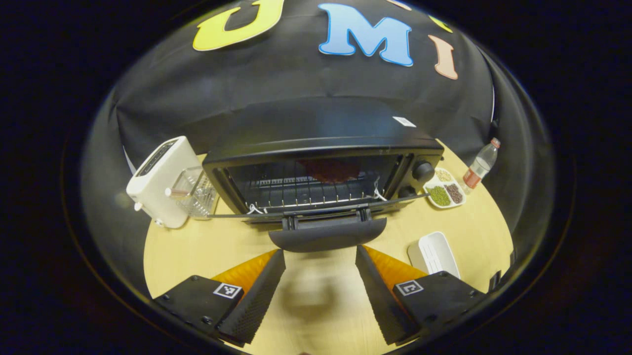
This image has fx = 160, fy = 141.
What's the camera depth reading for the surface at column 400, row 288? No need to be exact. Reply in plain English. -> The surface at column 400, row 288 sits about 58 mm away.
Please identify which of the table at column 197, row 251 and the oven at column 321, row 148 is nearest the camera. Reply in plain English. -> The oven, by the look of it.
Which is at a greater distance from the camera, the surface at column 319, row 170 or the door handle at column 327, row 235? Reply in plain English. -> That's the surface at column 319, row 170.
does the surface at column 282, row 110 exceed 100 mm in distance from the camera
Yes or no? -> Yes.
From where the camera stands, is the surface at column 317, row 140 or the surface at column 212, row 125 closer? Reply in plain English. -> The surface at column 317, row 140 is nearer.
What's the distance from my viewpoint to the surface at column 277, row 131? No need to be exact. Reply in plain English. -> Roughly 174 mm.
